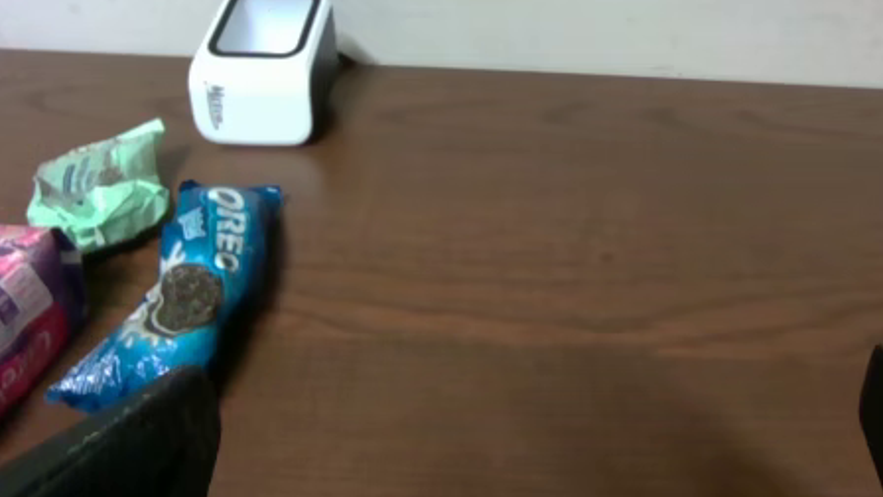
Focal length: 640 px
Tell me: which way should the gripper move sideways to avoid the green packet, left or right?
A: right B: left
A
Determine whether the blue Oreo pack lies to the right or left of the gripper in image coordinates.
A: right B: left
B
